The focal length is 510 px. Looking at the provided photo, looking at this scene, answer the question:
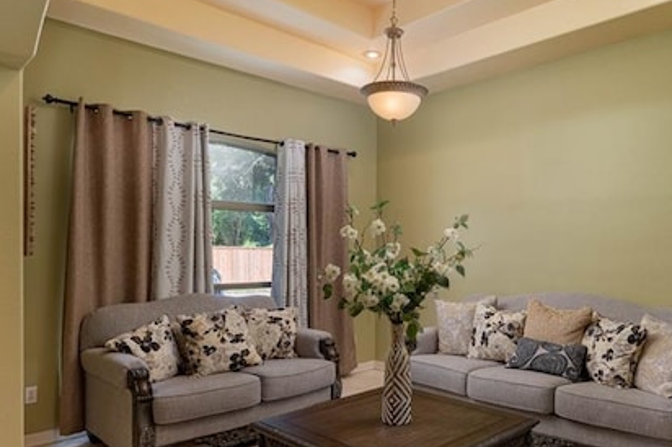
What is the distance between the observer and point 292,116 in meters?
5.17

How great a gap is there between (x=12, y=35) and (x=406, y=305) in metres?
1.98

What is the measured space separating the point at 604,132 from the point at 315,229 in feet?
8.92

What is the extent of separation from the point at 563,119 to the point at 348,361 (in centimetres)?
310

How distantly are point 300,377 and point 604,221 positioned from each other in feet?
8.58

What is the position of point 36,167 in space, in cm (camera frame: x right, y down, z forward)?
(-203, -38, 386)

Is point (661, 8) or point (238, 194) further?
point (238, 194)

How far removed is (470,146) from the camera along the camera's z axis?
4.86 meters

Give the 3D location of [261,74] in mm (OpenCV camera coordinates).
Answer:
(-646, -1342, 4847)

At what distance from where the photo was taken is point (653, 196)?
3551 millimetres

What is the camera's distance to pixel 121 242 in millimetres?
4053

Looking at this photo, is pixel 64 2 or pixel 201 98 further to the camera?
pixel 201 98

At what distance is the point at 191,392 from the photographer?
325cm

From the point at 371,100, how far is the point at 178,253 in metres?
2.00

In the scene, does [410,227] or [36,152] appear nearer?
[36,152]

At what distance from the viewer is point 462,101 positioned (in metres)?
4.94

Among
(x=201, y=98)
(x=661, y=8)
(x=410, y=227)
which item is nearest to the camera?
(x=661, y=8)

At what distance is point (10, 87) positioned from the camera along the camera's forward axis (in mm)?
2463

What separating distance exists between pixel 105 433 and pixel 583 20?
431 cm

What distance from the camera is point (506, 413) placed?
99.9 inches

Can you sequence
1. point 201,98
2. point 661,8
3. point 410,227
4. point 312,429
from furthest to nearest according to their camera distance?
1. point 410,227
2. point 201,98
3. point 661,8
4. point 312,429

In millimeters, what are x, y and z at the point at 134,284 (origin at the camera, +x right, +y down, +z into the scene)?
(-1487, 467, 4070)

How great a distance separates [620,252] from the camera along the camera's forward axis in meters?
3.71
